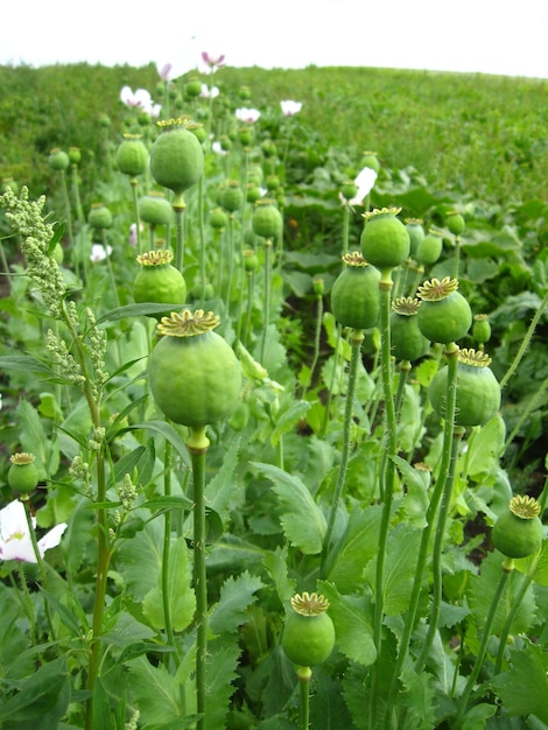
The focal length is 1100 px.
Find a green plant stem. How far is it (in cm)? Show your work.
Pixel: (387, 472)
Edges: (373, 724), (391, 269)
Size in pixels = √((391 - 373)² + (724 - 269)²) = 455 px
True size ≈ 29.9 cm
Distance from the camera = focal length × true size / size in pixels = 1100 × 29.9 / 455 = 72.3 cm
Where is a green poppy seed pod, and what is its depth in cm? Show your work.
Pixel: (176, 159)
Edges: (175, 119), (178, 206)
Size in pixels = √((178 - 175)² + (206 - 119)²) = 87 px
True size ≈ 6.3 cm
Distance from the camera = focal length × true size / size in pixels = 1100 × 6.3 / 87 = 79.7 cm
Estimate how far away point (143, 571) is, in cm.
91.6
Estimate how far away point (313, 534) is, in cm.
92.1
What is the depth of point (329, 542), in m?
0.931
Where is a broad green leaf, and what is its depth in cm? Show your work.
Pixel: (174, 591)
Edges: (164, 627), (183, 538)
Size in pixels = √((183 - 164)² + (627 - 538)²) = 91 px
True size ≈ 6.9 cm
Distance from the camera = focal length × true size / size in pixels = 1100 × 6.9 / 91 = 83.4 cm
